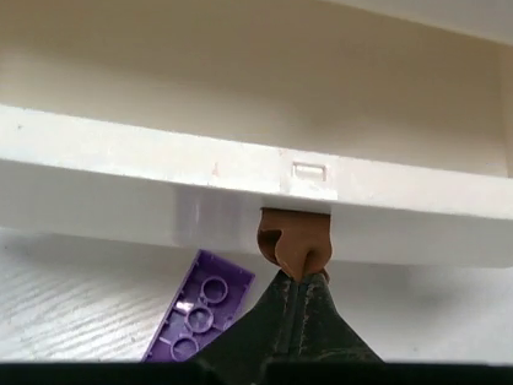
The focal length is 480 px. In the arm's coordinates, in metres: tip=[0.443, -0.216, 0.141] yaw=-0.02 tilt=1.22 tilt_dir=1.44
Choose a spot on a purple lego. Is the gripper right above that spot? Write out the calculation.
Purple lego: pixel (198, 305)
Spot straight below the gripper: (243, 327)
Error right in the picture ≈ -0.026 m
Error up in the picture ≈ 0.007 m
Picture right, in the arm's axes = (cos(yaw), sin(yaw)) = (cos(-0.02), sin(-0.02)) = (1.000, -0.020)
Picture up, in the arm's axes = (-sin(yaw), cos(yaw)) = (0.020, 1.000)
Move = error right × picture right + error up × picture up = -0.026 × (1.000, -0.020) + 0.007 × (0.020, 1.000) = (-0.026, 0.008) m
New position = tip + move = (0.443, -0.216) + (-0.026, 0.008) = (0.417, -0.208) m
Length of the move = √((-0.026)² + 0.008²) = 0.027 m
Lined up (within 0.02 m)? 0.027 ≥ 0.02, so no
